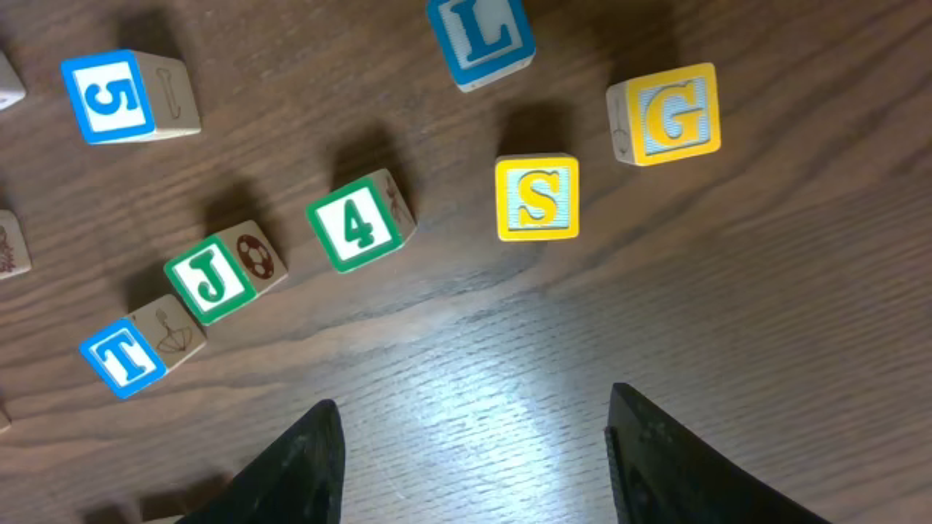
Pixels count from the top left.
(1) Does the gripper move toward the small wooden cube at (364, 224) when it travels right?
Solution: No
(2) Compared to the yellow cube at (664, 102), is the small wooden cube at (364, 224) more to the left or to the right in this photo?
Solution: left
(3) The yellow cube at (664, 102) won't move. To reach it, does the small wooden cube at (364, 224) go up or down in the image?
Solution: up
(4) If the gripper moves 0.2m forward, will its fingertips overshoot the small wooden cube at (364, 224)?
Solution: Yes
